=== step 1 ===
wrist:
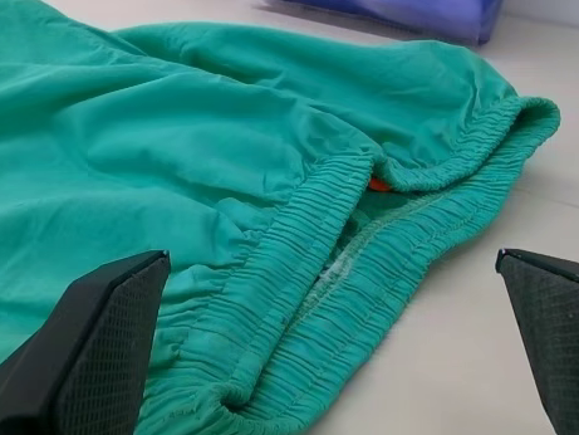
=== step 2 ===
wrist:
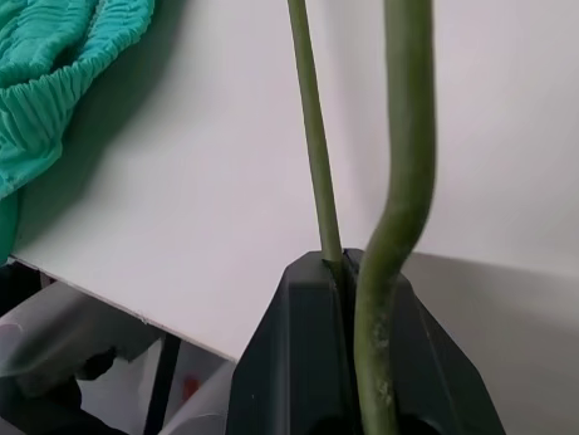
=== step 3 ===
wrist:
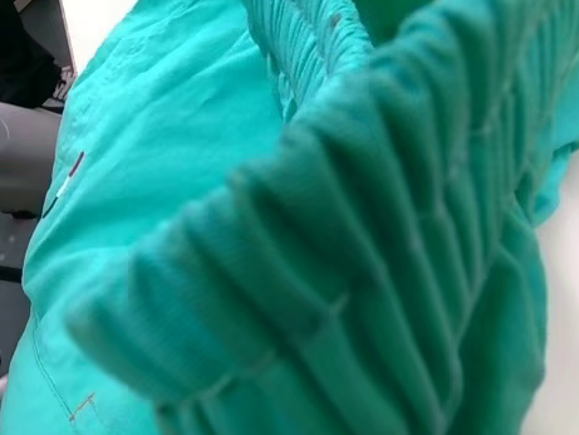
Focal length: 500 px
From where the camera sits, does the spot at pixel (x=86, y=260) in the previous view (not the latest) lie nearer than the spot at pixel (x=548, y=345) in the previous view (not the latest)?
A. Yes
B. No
B. No
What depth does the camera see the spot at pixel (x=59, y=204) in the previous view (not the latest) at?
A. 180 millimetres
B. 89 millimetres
A. 180 millimetres
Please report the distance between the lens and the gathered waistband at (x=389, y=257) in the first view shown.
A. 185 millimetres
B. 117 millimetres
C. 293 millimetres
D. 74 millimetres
A. 185 millimetres
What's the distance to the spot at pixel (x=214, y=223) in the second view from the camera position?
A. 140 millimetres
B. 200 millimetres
A. 140 millimetres
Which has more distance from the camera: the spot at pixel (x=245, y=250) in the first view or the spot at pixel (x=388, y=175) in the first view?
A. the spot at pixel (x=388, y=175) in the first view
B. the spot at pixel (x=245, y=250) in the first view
A. the spot at pixel (x=388, y=175) in the first view
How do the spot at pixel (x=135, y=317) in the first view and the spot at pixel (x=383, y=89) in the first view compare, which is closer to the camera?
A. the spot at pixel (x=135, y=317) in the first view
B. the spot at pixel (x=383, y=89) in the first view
A. the spot at pixel (x=135, y=317) in the first view
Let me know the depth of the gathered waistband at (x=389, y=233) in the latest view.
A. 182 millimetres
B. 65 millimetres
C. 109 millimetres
B. 65 millimetres
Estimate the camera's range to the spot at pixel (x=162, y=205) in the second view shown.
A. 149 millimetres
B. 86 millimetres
A. 149 millimetres
